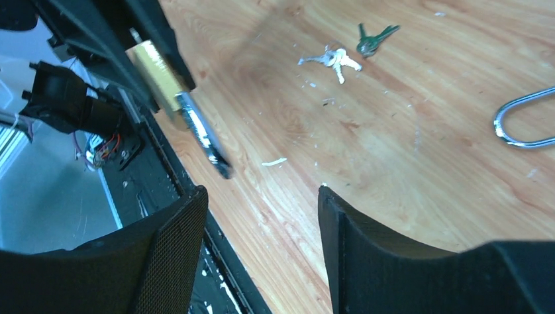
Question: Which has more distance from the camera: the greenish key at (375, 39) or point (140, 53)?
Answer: the greenish key at (375, 39)

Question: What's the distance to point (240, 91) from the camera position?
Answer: approx. 0.408 metres

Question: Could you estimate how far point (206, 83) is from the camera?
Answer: approx. 0.447 metres

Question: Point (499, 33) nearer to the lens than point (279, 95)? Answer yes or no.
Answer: yes

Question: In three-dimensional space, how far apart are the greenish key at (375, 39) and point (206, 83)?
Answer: approx. 0.256 metres

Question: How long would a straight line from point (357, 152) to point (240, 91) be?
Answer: approx. 0.194 metres

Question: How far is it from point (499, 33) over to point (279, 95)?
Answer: approx. 0.236 metres

